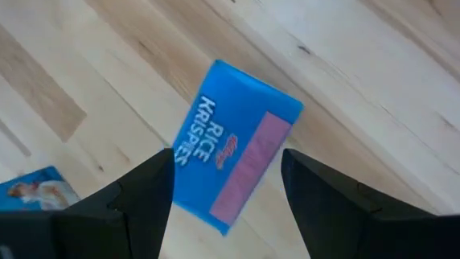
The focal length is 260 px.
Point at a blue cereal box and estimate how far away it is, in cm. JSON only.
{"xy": [243, 115], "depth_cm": 11.3}
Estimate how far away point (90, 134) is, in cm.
28.1
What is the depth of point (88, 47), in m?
0.268
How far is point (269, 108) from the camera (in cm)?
11.1
